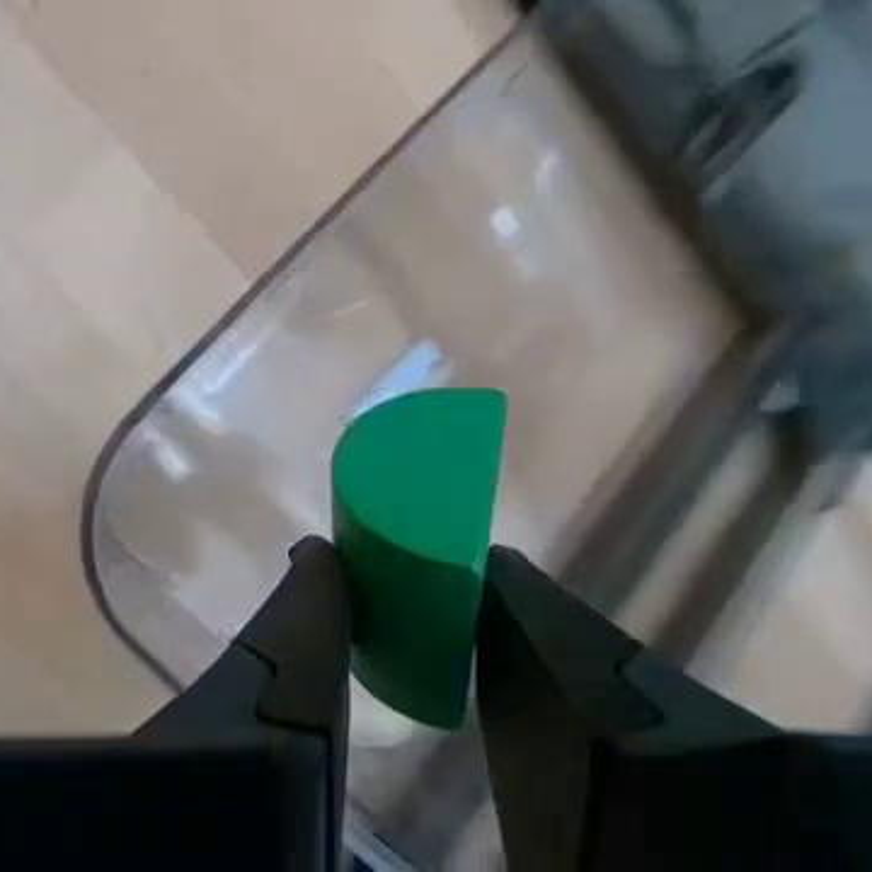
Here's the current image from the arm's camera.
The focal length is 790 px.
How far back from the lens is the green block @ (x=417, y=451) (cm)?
Around 11.0 cm.

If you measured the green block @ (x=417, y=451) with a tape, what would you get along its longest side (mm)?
Somewhere around 45 mm.

